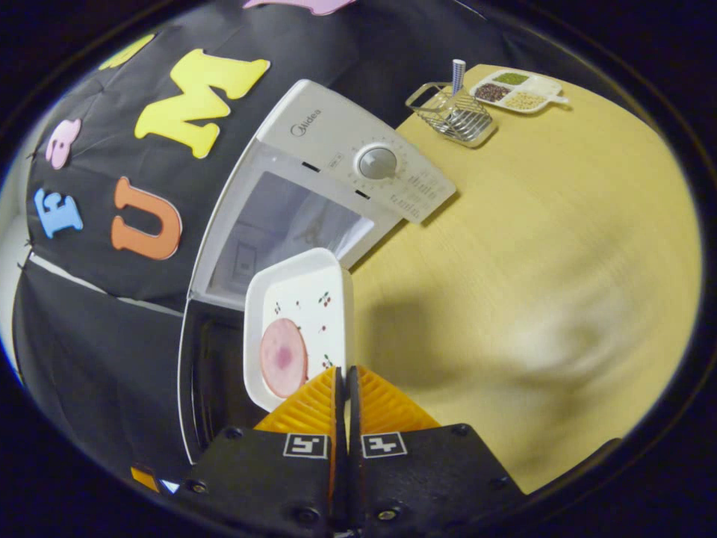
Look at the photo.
range to the spot at column 367, row 232 ... 36.5 cm
camera-to-spot at column 506, row 169 distance ... 26.1 cm
the spot at column 438, row 420 depth (from camera) ... 21.8 cm
